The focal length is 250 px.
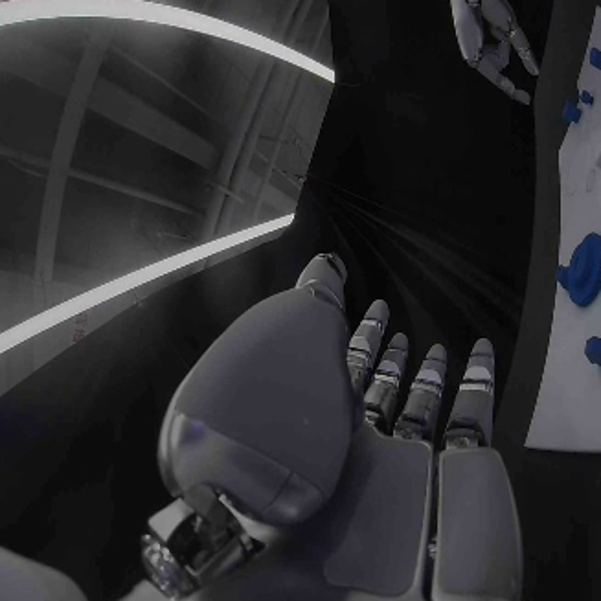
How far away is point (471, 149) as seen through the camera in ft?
3.01

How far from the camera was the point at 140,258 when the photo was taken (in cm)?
209.5

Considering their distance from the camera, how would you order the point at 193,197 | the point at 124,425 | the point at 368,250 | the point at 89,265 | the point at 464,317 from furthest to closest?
1. the point at 193,197
2. the point at 89,265
3. the point at 368,250
4. the point at 464,317
5. the point at 124,425

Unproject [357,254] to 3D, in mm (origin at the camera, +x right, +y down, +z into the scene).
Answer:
(263, -168, 1121)

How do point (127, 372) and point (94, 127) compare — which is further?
point (94, 127)

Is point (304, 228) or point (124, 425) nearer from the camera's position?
point (124, 425)

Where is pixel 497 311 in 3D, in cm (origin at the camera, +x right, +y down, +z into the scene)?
(77.7, 5.5, 80.0)

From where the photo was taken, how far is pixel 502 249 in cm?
83.8

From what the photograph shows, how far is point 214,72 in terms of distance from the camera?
189.5cm

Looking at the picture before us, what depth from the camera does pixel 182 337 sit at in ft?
2.61

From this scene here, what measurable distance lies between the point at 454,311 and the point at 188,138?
7.464 ft

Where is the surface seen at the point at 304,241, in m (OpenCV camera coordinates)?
(0.018, -0.248, 1.292)

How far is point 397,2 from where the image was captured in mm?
823

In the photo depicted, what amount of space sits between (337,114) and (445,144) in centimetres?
73.2

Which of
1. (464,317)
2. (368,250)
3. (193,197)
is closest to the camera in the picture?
(464,317)

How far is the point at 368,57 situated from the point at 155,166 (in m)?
1.90

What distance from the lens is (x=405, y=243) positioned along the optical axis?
43.18 inches

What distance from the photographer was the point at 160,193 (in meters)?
2.02

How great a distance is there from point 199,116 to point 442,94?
2.08 meters

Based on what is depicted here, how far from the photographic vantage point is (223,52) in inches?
73.35

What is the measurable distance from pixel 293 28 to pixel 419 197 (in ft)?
8.85

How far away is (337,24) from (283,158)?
178.7 cm

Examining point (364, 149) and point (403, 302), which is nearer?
point (403, 302)
